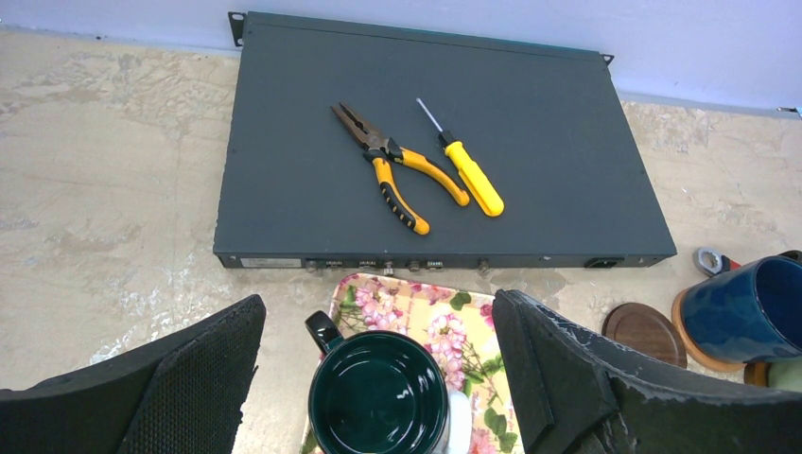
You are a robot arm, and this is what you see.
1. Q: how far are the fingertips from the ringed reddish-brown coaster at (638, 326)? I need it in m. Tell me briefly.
I estimate 0.362 m.
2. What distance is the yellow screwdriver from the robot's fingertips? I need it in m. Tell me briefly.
Approximately 0.258 m.
